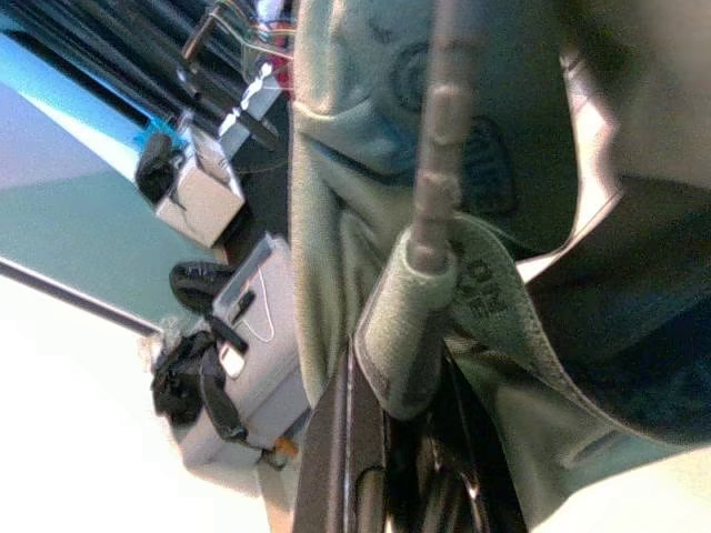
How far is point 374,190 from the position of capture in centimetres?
9.9

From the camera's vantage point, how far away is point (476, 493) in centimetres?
6.5

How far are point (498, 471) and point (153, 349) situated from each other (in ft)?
3.943

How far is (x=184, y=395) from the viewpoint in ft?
3.530

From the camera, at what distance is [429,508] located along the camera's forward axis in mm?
67

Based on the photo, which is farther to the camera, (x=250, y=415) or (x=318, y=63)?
(x=250, y=415)

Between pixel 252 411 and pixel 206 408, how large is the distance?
10.7 cm

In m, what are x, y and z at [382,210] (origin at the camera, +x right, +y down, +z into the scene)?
(0.005, -0.011, 0.099)

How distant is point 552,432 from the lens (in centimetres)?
9.4

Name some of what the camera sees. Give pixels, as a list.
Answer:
- thin hanger rod (438, 121)

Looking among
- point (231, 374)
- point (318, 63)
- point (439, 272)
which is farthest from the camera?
point (231, 374)

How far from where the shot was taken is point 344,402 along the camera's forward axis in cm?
6.9

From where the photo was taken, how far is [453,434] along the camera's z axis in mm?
69

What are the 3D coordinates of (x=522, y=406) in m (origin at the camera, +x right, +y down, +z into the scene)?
(0.034, 0.031, 0.094)

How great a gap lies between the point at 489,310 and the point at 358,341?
2.7 cm

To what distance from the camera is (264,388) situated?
104.7 cm

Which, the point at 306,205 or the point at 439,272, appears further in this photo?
the point at 306,205
